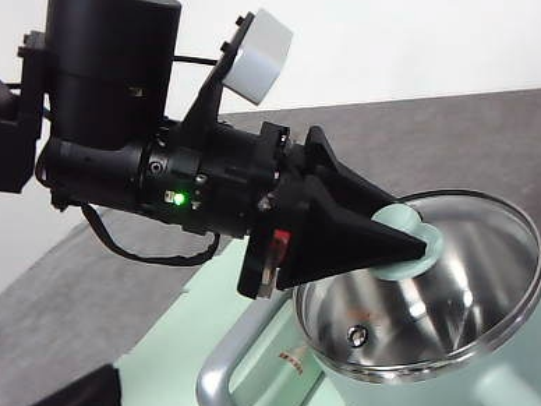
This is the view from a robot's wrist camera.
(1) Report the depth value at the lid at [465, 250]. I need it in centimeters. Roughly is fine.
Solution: Approximately 36 cm.
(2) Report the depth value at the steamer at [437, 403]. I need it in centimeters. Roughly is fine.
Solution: Approximately 33 cm.
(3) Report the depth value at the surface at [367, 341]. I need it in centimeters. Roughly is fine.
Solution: Approximately 36 cm.
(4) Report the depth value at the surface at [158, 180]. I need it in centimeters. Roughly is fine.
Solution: Approximately 33 cm.
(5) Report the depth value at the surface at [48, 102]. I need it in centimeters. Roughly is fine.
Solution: Approximately 34 cm.
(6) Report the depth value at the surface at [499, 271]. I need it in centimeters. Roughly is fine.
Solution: Approximately 35 cm.
